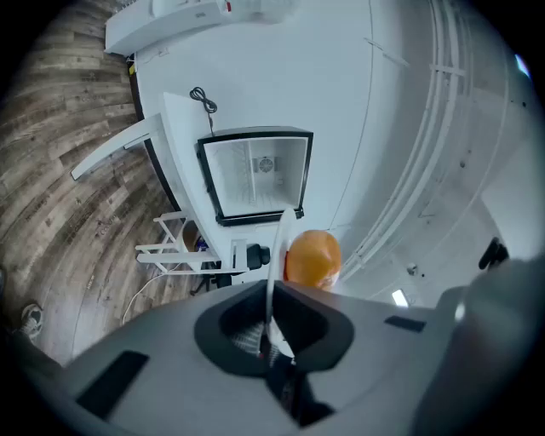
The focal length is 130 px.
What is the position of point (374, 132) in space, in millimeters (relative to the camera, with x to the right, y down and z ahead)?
(1118, -940, 1027)

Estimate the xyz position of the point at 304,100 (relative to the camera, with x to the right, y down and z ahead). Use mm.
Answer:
(266, -968, 814)

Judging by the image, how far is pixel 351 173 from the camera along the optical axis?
1.372 m

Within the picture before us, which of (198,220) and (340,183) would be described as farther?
(340,183)

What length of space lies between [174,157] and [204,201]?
234 millimetres

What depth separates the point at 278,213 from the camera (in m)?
0.698

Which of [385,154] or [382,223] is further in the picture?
[382,223]

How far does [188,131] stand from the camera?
366 mm

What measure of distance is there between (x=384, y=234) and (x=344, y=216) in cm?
68.9

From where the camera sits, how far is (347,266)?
2.534 meters

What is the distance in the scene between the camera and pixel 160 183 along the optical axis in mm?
1018

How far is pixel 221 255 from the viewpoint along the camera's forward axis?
2.258 feet

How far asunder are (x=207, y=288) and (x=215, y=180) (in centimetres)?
166.8

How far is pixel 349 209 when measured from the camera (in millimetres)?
1793

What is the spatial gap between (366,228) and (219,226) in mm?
2612

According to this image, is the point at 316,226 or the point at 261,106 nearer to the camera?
the point at 261,106

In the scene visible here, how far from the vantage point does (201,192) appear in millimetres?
490
